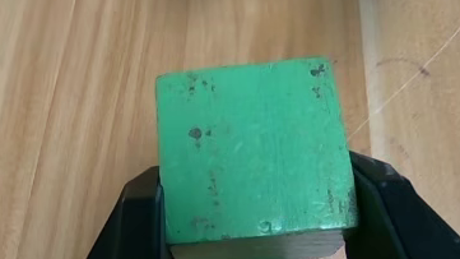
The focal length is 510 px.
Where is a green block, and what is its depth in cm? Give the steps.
Pixel: (252, 144)
Edges: (161, 174), (348, 154)
Apparent size = sqrt((348 - 161)^2 + (174 - 154)^2) = 188 px
Actual size: about 4.2 cm
Depth = focal length * actual size / apparent size = 510 * 4.2 / 188 = 11.4 cm
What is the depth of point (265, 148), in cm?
11.3
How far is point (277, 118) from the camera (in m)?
0.115
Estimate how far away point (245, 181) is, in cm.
11.1
